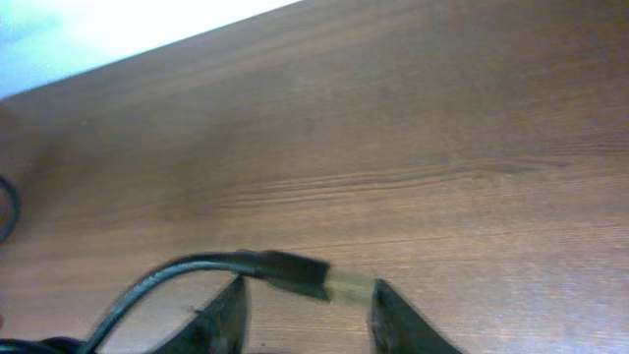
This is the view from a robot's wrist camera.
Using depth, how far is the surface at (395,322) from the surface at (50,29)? about 36.0 inches
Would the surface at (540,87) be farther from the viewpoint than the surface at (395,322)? yes
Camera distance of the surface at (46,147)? about 28.8 inches
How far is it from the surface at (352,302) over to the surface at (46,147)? about 30.5 inches
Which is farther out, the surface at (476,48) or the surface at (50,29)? the surface at (50,29)
